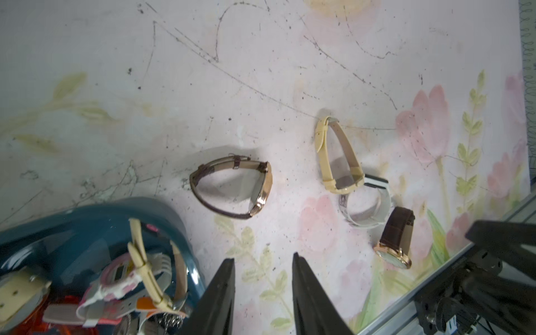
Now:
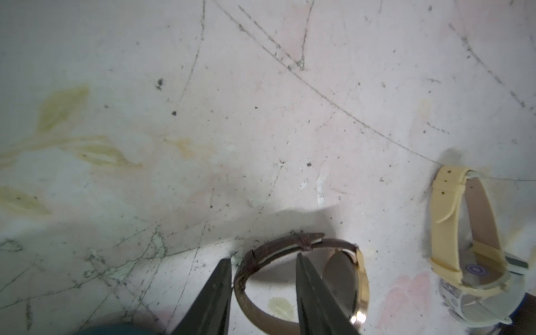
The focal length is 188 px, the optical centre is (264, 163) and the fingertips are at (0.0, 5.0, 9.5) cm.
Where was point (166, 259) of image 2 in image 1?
[137, 184]
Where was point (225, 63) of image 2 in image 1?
[169, 58]
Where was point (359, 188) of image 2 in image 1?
[266, 134]
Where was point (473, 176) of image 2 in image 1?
[332, 120]
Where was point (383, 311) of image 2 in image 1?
[301, 225]
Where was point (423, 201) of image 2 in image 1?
[312, 143]
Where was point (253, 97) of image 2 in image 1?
[189, 78]
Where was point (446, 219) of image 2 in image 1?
[321, 148]
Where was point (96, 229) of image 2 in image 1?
[89, 163]
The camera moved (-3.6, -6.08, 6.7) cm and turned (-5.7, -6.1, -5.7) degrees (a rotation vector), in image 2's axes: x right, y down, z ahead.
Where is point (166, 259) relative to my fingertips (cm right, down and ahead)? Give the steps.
Match in image 1: (137, 184)
Lens distortion: small
With the camera's turn undone = (137, 184) rotated by (5.7, 6.1, 5.7) degrees = (164, 154)
Parallax in y = 154 − 259 = -105 px
Pixels from centre = 154 − 163 = -9 px
Depth = (focal length × move down − pixels from centre × move ahead) / parallax = (188 × (-6.08) − (-9) × 6.7) / (-105) = (-1143.04 − (-60.3)) / (-105) = -1082.74 / (-105) = 10.3 cm
Right of the camera ≈ -5.4 cm
Down from the camera ≈ 5.0 cm
From the fingertips = (right, down, depth) − fingertips = (-5.4, 5.0, 10.3) − (0.0, 5.0, 9.5) = (-5.4, 0.0, 0.8) cm
Would the fingertips close on that exact spot? no
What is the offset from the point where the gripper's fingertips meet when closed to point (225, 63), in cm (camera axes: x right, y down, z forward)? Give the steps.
Match in image 1: (169, 58)
Lens distortion: small, but non-square pixels can throw off triangulation
Depth ≈ 9.3 cm
Right of the camera ≈ -1.9 cm
Down from the camera ≈ -4.6 cm
From the fingertips = (right, down, depth) − fingertips = (-1.9, -4.6, 9.3) − (0.0, 5.0, 9.5) = (-1.9, -9.6, -0.2) cm
Would the fingertips close on that exact spot? no
